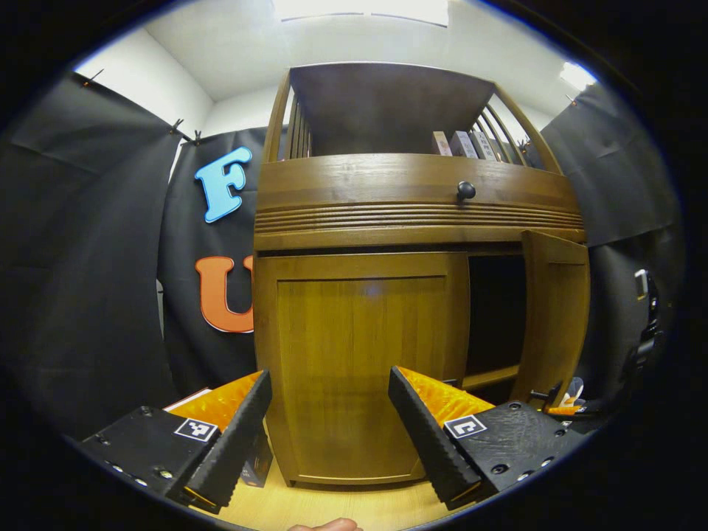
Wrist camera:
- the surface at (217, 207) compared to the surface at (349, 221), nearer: the surface at (349, 221)
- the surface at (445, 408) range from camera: 85 millimeters
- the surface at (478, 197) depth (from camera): 268 millimeters
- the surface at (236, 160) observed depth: 726 millimeters
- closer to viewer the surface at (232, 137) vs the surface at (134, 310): the surface at (134, 310)
